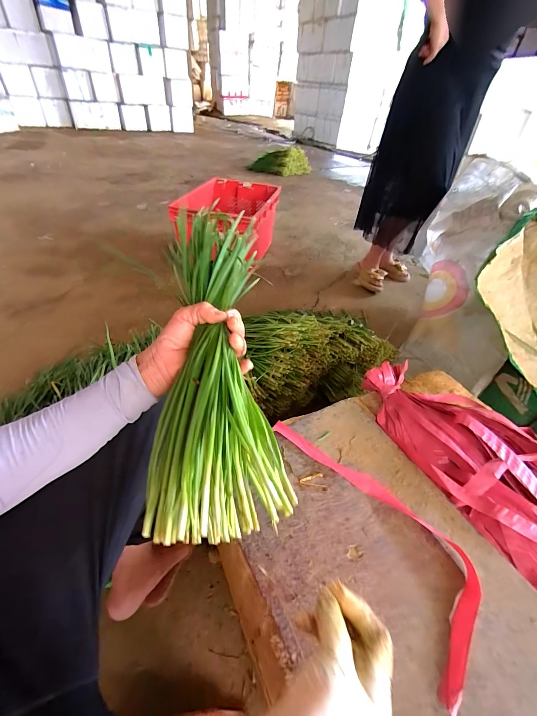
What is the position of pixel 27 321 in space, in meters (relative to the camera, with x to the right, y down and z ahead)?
(-0.909, -0.132, 1.086)

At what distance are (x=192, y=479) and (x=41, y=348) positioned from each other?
1.03 m

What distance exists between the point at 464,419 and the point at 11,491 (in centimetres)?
58.5

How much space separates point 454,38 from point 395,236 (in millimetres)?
593

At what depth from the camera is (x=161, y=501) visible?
25.8 cm

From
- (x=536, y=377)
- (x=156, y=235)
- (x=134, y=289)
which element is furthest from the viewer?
(x=156, y=235)

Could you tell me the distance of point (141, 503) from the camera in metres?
0.37

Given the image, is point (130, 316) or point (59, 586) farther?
point (130, 316)

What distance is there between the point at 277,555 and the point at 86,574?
8.41 inches

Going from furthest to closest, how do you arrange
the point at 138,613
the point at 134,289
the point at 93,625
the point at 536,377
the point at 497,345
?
the point at 134,289 → the point at 497,345 → the point at 536,377 → the point at 138,613 → the point at 93,625

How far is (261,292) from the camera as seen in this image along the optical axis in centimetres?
143.2

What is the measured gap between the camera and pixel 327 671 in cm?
18.0

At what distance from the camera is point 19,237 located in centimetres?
160.3

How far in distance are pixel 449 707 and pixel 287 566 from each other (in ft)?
0.61

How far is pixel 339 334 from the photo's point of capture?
88.9 cm

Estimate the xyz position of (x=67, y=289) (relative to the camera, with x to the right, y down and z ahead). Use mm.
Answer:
(-891, -298, 1289)

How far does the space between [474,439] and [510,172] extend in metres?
1.07

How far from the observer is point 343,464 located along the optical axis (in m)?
0.45

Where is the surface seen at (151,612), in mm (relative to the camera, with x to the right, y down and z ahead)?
(-223, 483, 527)

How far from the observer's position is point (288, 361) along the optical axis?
69.7cm

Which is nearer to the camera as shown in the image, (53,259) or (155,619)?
(155,619)

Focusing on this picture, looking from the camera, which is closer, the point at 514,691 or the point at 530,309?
the point at 514,691

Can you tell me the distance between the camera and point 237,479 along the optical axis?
26.0 cm
